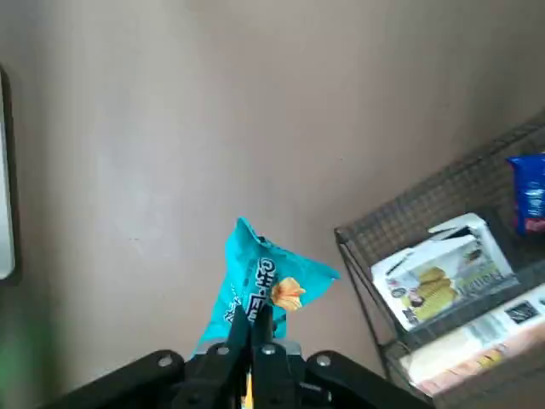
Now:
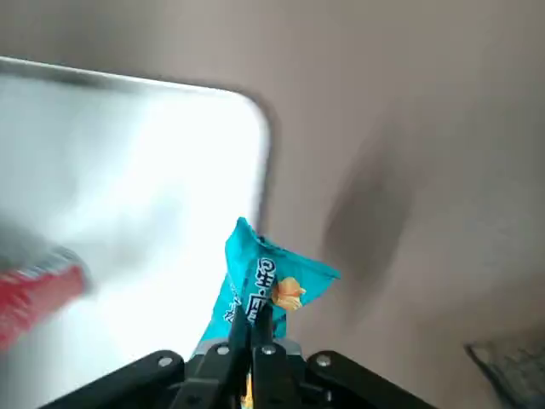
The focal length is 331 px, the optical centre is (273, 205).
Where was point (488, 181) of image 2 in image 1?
[334, 132]
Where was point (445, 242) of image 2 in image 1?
[317, 170]
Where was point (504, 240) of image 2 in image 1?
[349, 165]
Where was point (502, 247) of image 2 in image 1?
[349, 169]
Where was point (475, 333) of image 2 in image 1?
[343, 222]
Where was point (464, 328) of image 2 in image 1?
[337, 220]
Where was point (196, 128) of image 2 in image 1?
[173, 120]
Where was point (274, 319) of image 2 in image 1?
on the gripper
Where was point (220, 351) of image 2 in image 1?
on the gripper
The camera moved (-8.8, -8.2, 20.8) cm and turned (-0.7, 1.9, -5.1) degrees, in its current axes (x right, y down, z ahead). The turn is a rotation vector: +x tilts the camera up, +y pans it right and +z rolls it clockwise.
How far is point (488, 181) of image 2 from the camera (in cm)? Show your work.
Match in image 1: (334, 132)
Lens distortion: small
Without the rotation = (334, 132) rotated by (0.7, -1.9, 5.1) degrees = (329, 133)
Disparity in x = 329 - 488 = -159 px
Pixels from centre = 329 - 273 = 56 px
Depth = (focal length × move right - pixels from centre × move ahead) / disparity = (331 × (-8.8) - 56 × 20.8) / (-159) = (-2912.8 - 1164.8) / (-159) = -4077.6 / (-159) = 25.6 cm
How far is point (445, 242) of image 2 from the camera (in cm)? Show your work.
Match in image 1: (317, 170)
Lens distortion: small
Without the rotation = (317, 170) rotated by (0.7, -1.9, 5.1) degrees = (309, 170)
Disparity in x = 309 - 445 = -136 px
Pixels from centre = 309 - 273 = 36 px
Depth = (focal length × move right - pixels from centre × move ahead) / disparity = (331 × (-8.8) - 36 × 20.8) / (-136) = (-2912.8 - 748.8) / (-136) = -3661.6 / (-136) = 26.9 cm
